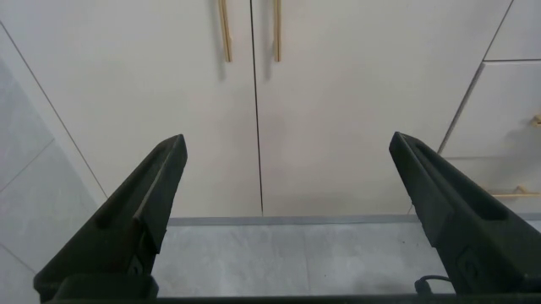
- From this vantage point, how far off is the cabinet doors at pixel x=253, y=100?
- From the lens, the cabinet doors at pixel x=253, y=100 are about 529 millimeters away.
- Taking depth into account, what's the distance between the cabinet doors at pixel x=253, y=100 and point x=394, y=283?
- A string stretched from the cabinet doors at pixel x=253, y=100 to point x=394, y=283 would measure 604 millimeters.
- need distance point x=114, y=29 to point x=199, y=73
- The vector from point x=114, y=29 to point x=199, y=73 has a length of 146 millimeters.
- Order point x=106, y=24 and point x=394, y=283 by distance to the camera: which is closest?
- In the depth comparison of point x=106, y=24 and point x=394, y=283, the closer one is point x=106, y=24.
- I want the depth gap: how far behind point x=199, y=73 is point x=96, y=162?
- Along the optical axis, point x=96, y=162 lies beyond point x=199, y=73 by 132 millimeters.
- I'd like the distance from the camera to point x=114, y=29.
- Relative to the camera, point x=114, y=29 sits at a depth of 441 millimeters.
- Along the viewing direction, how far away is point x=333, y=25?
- The depth of point x=333, y=25 is 444 millimeters.
